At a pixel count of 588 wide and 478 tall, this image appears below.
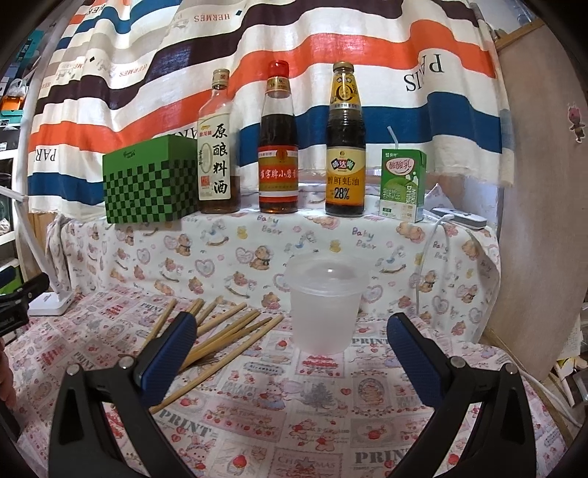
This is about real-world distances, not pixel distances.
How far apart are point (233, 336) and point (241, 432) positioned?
0.14m

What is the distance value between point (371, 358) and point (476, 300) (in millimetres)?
251

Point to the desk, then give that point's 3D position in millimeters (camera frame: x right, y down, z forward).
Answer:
[331,423], at (34, 152, 150)

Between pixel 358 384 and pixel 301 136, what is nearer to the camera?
pixel 358 384

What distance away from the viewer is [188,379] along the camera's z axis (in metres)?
0.19

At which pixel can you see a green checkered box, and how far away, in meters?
[151,180], 0.280 meters

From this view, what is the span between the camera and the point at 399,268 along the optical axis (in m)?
0.30

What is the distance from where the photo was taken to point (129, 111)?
1.008 ft

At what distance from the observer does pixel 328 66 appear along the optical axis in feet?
0.86

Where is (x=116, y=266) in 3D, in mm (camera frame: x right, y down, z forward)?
(-366, 38, 362)

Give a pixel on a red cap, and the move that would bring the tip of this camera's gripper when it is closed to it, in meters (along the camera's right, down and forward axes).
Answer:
[279,69], offset (-0.022, -0.316, 0.141)

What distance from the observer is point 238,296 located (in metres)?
0.35

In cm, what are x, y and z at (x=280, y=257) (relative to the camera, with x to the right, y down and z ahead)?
(-1.7, 1.4, 32.0)

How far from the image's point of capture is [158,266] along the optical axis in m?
0.35

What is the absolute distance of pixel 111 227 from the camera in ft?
1.11

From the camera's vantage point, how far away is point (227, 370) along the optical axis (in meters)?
0.21

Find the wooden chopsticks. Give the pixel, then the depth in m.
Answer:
(221, 331), 0.277 m

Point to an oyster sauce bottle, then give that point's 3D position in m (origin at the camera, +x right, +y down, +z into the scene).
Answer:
[346, 154], at (0.072, -0.126, 0.280)

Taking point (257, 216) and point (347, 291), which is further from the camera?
point (257, 216)

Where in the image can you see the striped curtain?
(331,55)

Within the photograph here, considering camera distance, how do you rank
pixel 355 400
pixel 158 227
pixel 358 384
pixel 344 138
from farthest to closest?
1. pixel 158 227
2. pixel 344 138
3. pixel 358 384
4. pixel 355 400

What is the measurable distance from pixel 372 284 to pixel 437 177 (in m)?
0.26

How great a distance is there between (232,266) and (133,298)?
0.22 meters
